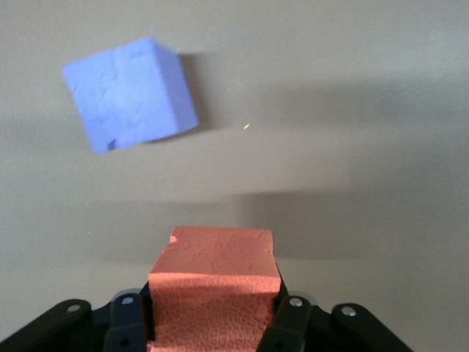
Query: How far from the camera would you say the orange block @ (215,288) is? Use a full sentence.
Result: The distance between the lens and the orange block @ (215,288) is 12.6 cm.
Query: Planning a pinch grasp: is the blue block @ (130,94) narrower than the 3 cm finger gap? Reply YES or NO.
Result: NO
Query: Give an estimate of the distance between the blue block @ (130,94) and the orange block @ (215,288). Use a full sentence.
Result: The orange block @ (215,288) lies at a distance from the blue block @ (130,94) of about 12.9 cm.
